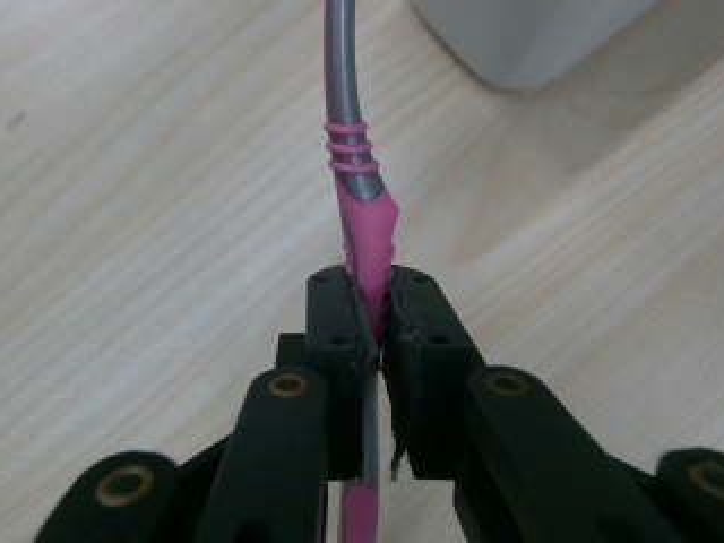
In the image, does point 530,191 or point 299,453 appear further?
point 530,191

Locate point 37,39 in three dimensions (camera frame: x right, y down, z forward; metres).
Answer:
(-0.133, -0.095, 0.191)

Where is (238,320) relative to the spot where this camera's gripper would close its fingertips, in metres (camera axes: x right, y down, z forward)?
(-0.046, 0.010, 0.061)

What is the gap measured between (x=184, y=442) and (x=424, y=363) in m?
0.124

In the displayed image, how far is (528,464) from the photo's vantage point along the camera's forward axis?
5.7 cm

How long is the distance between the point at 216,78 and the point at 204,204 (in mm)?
52

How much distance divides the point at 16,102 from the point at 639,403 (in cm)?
26.0

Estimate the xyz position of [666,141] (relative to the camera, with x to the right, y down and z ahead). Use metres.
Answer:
(0.114, -0.049, 0.191)

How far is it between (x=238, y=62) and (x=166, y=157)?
0.048m

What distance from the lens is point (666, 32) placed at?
198 millimetres

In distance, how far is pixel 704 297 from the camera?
182 millimetres

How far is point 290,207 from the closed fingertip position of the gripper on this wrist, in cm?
8.1

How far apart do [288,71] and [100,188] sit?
0.282 feet

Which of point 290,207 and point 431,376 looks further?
point 290,207

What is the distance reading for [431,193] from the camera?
0.185 m

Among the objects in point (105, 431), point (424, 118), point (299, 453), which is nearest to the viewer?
point (299, 453)

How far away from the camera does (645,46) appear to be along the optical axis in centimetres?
19.7

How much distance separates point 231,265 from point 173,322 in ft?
0.097

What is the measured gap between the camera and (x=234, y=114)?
188mm

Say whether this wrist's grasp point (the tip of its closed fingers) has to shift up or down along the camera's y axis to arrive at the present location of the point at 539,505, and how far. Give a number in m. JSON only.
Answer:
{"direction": "down", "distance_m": 0.017}

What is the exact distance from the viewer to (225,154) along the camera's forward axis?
0.607 ft

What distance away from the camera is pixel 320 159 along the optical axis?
186 mm

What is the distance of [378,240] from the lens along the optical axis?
9.4 centimetres

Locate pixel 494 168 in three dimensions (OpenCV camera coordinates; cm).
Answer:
(4.9, -3.9, 18.7)

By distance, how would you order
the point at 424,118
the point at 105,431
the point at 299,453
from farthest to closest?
the point at 424,118 > the point at 105,431 > the point at 299,453

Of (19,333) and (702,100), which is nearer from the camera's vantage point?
(19,333)

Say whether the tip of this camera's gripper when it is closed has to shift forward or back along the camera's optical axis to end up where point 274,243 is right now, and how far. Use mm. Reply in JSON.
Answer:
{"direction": "forward", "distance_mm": 66}
